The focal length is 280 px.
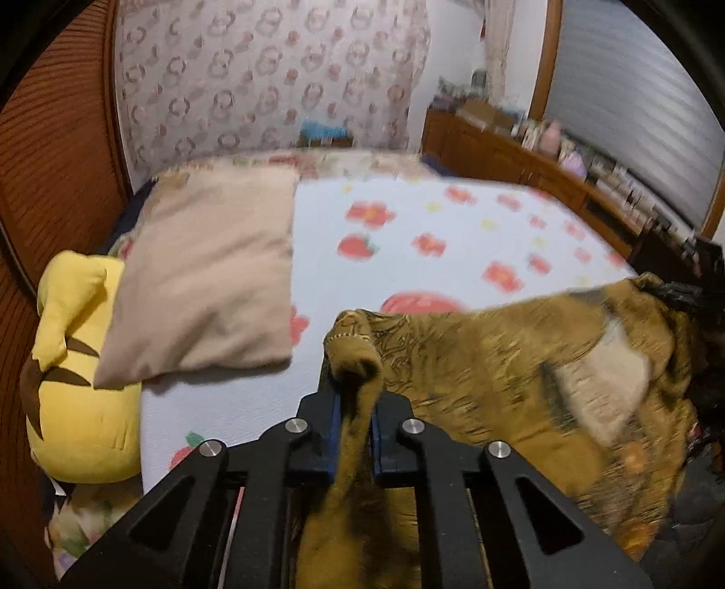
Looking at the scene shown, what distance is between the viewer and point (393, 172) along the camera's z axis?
42.94 inches

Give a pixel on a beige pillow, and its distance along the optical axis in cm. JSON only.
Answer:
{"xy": [203, 282], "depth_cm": 15.0}

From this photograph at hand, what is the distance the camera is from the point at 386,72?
4.816 feet

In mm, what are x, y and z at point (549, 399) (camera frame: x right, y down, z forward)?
(116, 57, 130)

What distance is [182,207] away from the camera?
0.201 m

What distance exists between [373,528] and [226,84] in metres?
2.057

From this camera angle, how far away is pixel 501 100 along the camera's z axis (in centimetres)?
143.8

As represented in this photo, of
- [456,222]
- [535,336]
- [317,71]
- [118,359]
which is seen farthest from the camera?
[317,71]

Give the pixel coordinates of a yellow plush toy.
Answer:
(77, 385)

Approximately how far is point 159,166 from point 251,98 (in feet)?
2.589

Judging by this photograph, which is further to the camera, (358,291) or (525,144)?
(525,144)

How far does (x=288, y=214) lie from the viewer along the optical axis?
0.211 meters

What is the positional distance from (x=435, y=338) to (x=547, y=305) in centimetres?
11.5

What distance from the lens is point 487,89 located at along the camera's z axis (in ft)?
4.804

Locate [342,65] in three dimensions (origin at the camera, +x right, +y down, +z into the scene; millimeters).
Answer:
(-88, -1627, 1375)

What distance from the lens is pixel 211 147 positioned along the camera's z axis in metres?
1.495

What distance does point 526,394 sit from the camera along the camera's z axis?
5.29 inches

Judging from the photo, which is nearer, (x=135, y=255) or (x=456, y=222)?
(x=135, y=255)

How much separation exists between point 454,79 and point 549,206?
2.053 meters
